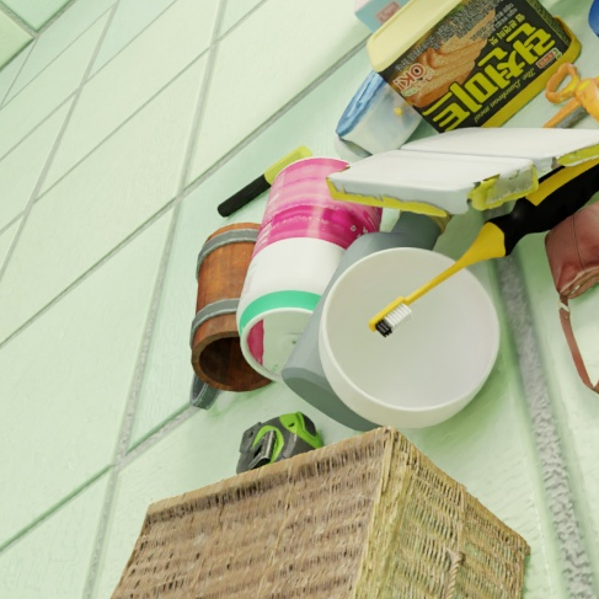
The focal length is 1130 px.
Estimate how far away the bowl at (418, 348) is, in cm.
66.3
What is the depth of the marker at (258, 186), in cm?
109.3
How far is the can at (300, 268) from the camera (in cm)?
81.6
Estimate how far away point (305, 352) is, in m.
0.712
